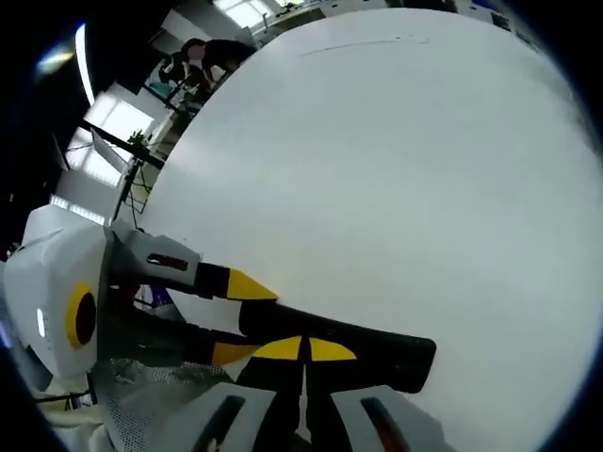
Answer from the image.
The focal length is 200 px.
The camera is separated from pixel (407,177) by 0.14 meters.
distance from pixel (373,107) to pixel (372,90) is roughly 0.04 meters
The photo places pixel (436,234) at a depth of 0.12 meters.
Along the camera's viewing axis, pixel (396,204) is 0.14 meters out.
The distance between the lens and pixel (380,315) is 0.12 meters.
Pixel (264,198) is at a depth of 0.21 meters.
